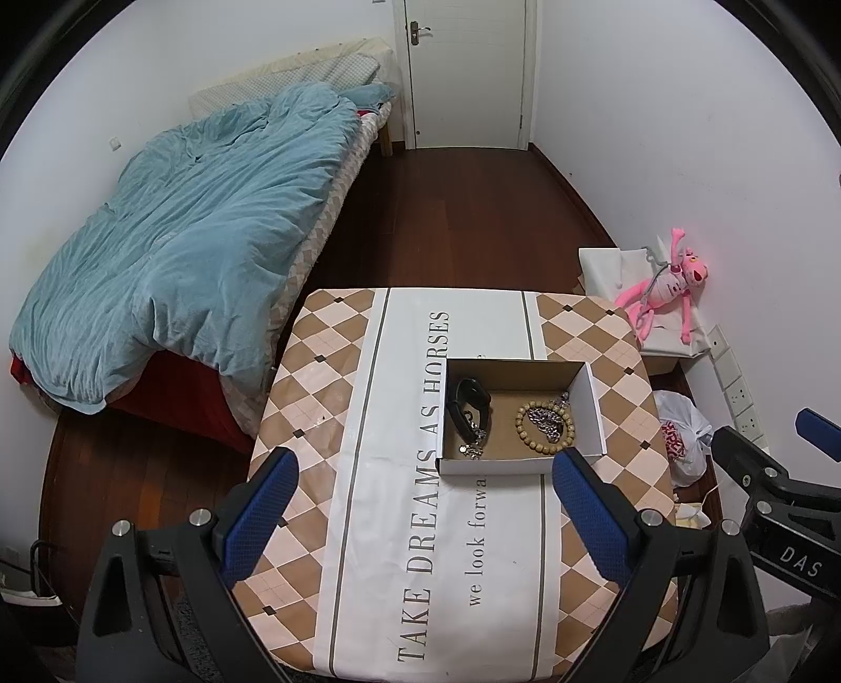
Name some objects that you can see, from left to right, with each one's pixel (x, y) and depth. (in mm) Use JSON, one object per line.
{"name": "pillow", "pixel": [370, 97], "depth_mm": 1334}
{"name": "black wristwatch", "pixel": [466, 391], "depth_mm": 396}
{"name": "silver chain", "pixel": [474, 451], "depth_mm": 371}
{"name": "white cardboard box", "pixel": [510, 383], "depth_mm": 399}
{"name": "silver chain", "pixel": [550, 423], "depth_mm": 382}
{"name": "wooden bead bracelet", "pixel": [553, 419], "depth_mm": 381}
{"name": "white plastic bag", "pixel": [675, 408], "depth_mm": 685}
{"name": "pink plush toy", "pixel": [685, 271], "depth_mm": 666}

